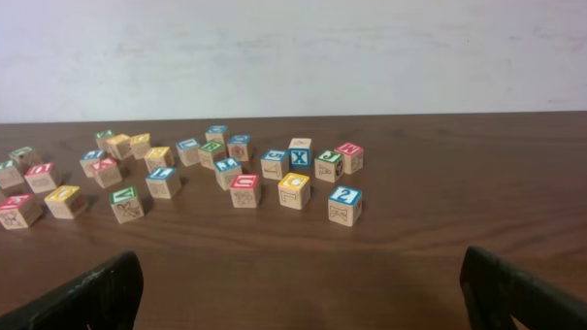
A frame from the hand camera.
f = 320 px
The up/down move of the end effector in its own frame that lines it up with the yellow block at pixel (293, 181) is 4 inches down.
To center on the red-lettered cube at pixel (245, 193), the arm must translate left.
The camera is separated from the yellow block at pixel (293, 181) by 15 inches.
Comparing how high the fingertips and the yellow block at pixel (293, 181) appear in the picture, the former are lower.
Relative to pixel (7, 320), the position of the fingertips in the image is higher.
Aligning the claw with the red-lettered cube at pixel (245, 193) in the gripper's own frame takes 2 inches left and 5 inches down.
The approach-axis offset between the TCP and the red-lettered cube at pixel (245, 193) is 10 inches.
